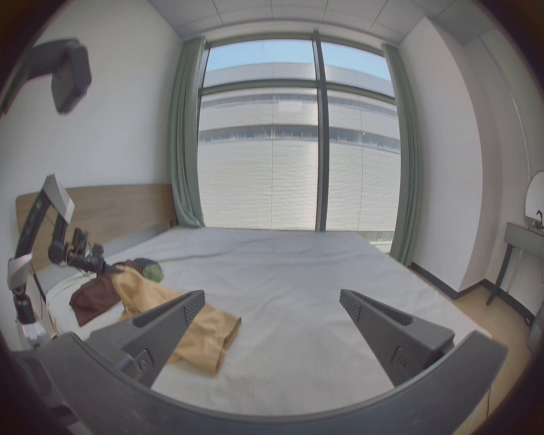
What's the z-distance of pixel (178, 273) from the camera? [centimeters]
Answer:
64.4 centimeters or so.
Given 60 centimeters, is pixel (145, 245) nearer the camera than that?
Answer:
no
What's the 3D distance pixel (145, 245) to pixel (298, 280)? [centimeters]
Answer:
115.0 centimeters
